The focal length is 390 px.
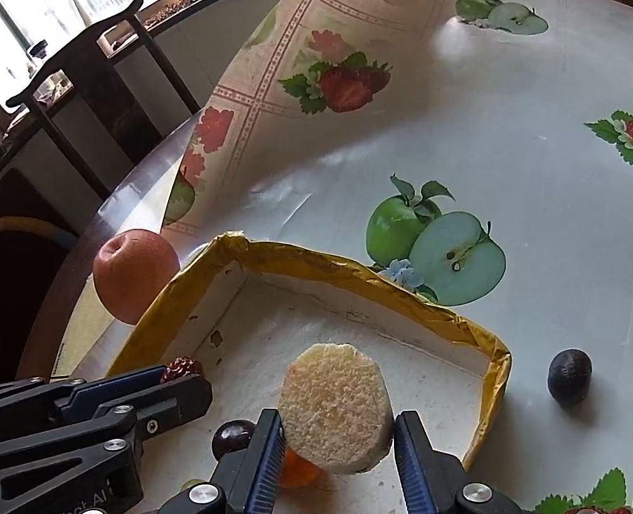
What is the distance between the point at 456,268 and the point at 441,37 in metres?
0.23

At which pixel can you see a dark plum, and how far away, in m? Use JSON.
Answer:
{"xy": [568, 375], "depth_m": 0.145}

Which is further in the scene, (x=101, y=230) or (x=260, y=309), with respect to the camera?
(x=101, y=230)

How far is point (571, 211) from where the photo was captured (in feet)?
0.64

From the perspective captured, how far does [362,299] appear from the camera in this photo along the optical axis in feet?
0.67

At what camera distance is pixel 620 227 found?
0.18 m

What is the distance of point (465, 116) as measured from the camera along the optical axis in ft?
0.84

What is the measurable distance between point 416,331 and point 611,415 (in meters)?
0.11

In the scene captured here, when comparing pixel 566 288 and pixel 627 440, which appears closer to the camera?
pixel 627 440

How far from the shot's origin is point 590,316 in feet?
0.55

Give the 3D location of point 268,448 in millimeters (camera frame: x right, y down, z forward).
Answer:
(-13, 51, 94)

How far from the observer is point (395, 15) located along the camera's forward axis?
0.32 m

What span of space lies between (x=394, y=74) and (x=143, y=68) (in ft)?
3.14

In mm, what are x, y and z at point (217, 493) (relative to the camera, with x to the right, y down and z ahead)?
(-23, 51, 71)

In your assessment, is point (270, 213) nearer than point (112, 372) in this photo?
No

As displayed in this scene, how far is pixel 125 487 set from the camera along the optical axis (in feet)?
0.25

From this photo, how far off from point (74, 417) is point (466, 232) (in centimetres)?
22.5

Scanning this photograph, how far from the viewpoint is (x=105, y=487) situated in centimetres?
7.1

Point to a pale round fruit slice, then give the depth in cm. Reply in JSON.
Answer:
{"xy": [334, 416], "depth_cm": 10.5}
